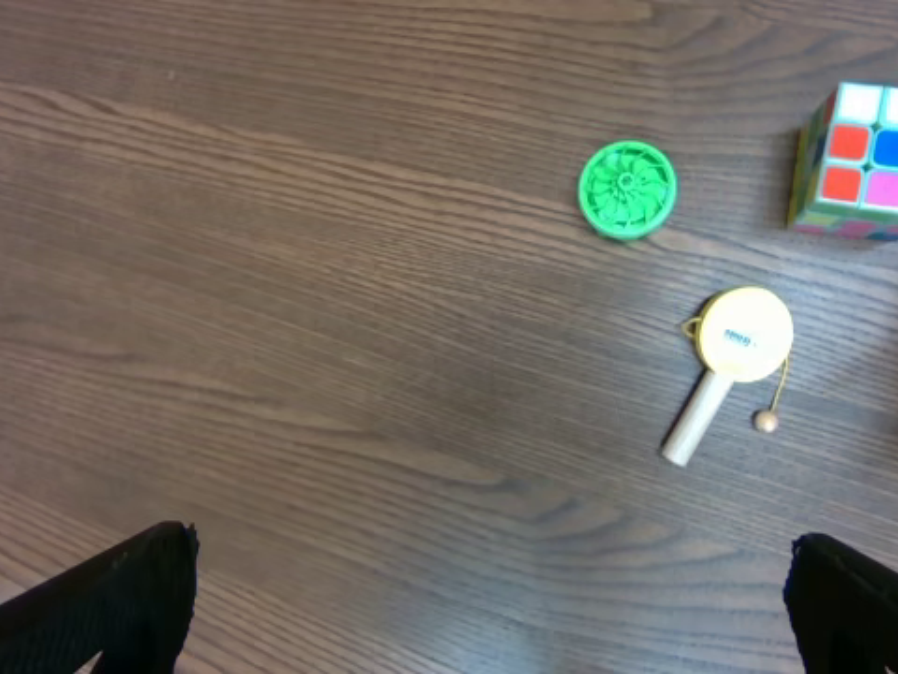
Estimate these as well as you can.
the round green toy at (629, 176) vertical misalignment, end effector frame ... Up 8 millimeters.
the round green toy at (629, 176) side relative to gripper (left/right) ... Right.
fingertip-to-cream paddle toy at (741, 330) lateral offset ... Right 128 millimeters.
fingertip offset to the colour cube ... Right 172 millimeters, up 32 millimeters and forward 209 millimeters.
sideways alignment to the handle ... Right 113 millimeters.
